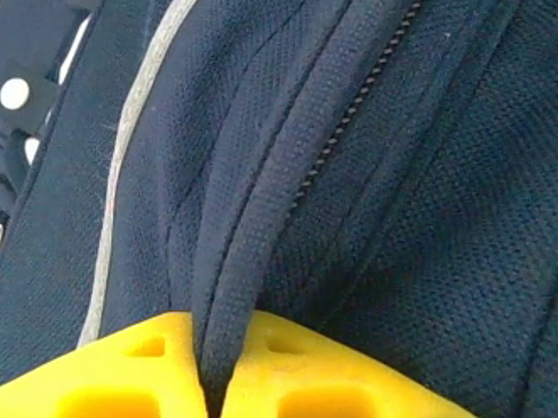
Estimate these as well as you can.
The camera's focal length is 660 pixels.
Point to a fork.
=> I can't find the fork in this picture.
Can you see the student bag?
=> Yes
